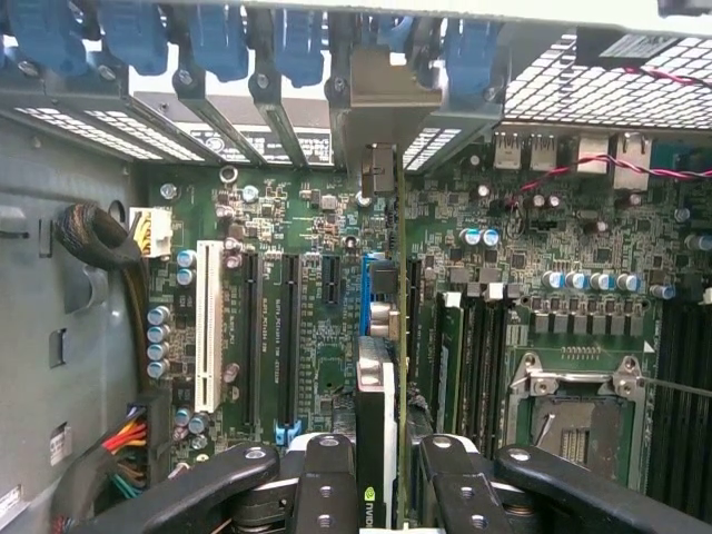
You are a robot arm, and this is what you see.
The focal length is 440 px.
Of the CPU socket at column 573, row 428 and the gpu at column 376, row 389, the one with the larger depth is the CPU socket.
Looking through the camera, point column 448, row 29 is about 106 millimetres away.
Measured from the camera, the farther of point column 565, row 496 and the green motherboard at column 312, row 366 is the green motherboard at column 312, row 366.
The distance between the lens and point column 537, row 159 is 212 millimetres.
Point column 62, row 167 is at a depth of 166 millimetres.
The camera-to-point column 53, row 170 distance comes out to 161 millimetres.
